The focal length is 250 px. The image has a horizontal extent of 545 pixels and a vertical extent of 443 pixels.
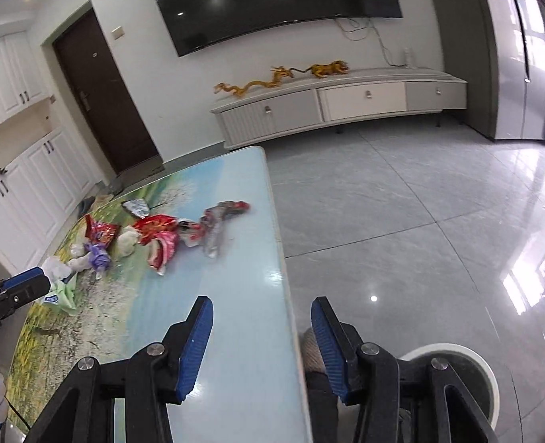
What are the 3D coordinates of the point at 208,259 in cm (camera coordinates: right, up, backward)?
(-8.0, -4.6, -29.3)

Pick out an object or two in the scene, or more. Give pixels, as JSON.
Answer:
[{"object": "bin", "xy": [480, 369]}]

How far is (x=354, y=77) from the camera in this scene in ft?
4.067

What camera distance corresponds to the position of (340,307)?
0.671 meters

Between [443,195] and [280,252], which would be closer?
[280,252]

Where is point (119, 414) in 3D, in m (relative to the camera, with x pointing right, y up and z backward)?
(-0.154, -0.192, -0.151)

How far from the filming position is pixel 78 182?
1984mm

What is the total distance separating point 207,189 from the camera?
0.428 m

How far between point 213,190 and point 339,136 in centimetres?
135.5

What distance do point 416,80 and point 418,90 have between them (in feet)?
0.231

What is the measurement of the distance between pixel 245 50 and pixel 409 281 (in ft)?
5.196

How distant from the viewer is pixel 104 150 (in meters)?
2.258

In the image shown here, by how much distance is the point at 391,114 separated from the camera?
1373 millimetres

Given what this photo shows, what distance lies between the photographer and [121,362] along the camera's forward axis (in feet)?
0.210

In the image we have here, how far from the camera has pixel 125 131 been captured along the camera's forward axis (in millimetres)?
2162

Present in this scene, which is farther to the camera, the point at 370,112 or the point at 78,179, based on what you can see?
the point at 78,179

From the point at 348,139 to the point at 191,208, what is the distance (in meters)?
1.351

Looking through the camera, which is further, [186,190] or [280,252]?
[186,190]
